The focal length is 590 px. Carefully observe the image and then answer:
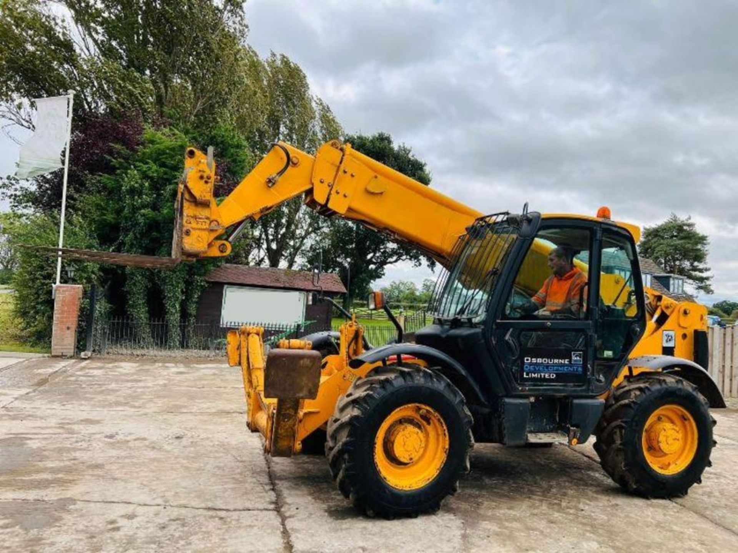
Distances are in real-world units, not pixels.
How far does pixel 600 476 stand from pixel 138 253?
44.7 ft

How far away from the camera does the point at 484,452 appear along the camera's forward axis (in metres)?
6.53

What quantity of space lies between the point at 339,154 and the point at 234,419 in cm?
401

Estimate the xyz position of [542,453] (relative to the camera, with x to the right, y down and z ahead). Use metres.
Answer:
(1.96, 1.99, 6.64)

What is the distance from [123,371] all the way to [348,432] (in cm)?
920

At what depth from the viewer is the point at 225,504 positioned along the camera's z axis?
14.4ft

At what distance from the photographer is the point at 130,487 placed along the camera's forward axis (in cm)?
471

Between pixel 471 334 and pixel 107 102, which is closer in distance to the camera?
pixel 471 334

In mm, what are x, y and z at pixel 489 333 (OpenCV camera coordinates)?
(963, 456, 4711)

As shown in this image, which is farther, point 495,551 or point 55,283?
point 55,283

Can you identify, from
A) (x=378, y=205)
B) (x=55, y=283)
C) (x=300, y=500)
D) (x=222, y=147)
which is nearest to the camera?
(x=300, y=500)

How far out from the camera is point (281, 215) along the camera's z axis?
29.2m

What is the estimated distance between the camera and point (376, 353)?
4.54 m

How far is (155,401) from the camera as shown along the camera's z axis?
8.77 meters

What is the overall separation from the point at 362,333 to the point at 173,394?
5.38 meters

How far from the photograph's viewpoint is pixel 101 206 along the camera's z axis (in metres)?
16.5

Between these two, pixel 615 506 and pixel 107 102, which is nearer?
pixel 615 506

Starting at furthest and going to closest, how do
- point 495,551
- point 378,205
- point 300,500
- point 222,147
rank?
point 222,147
point 378,205
point 300,500
point 495,551

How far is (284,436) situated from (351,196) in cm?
235

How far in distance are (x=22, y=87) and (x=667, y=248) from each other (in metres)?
54.0

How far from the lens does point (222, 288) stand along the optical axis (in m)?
19.9

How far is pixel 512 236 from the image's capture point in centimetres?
496

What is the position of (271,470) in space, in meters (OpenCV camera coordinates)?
(-0.89, 1.78, 5.41)
